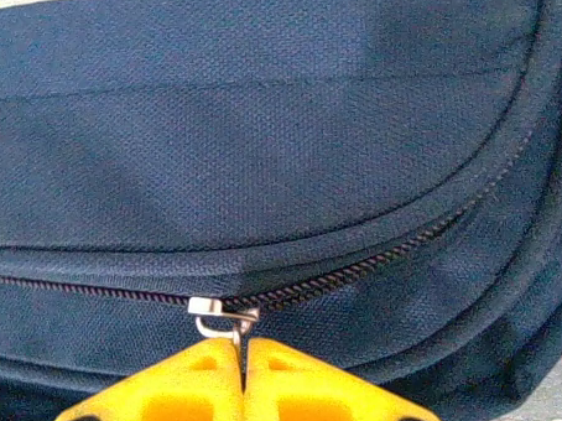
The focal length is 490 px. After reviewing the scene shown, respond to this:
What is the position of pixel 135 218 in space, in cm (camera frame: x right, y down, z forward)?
(-3.1, 0.2, 10.3)

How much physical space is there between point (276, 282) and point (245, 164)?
0.025m

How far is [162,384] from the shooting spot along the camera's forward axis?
0.073 metres

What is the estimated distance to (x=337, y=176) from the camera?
0.096m

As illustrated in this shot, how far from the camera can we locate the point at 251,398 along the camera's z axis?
0.070 metres

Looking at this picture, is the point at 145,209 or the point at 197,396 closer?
the point at 197,396

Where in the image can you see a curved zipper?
(380,261)

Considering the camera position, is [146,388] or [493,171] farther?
[493,171]

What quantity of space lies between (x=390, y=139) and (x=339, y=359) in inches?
2.13

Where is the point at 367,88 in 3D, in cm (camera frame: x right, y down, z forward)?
(1.6, -2.3, 9.1)

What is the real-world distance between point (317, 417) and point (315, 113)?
53mm

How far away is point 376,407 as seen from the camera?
69 millimetres

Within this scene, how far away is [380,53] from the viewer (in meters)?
0.090

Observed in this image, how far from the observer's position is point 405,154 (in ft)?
0.314

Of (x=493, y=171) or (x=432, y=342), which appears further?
(x=432, y=342)

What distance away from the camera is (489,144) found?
9.6 centimetres

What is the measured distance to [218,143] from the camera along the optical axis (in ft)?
0.319
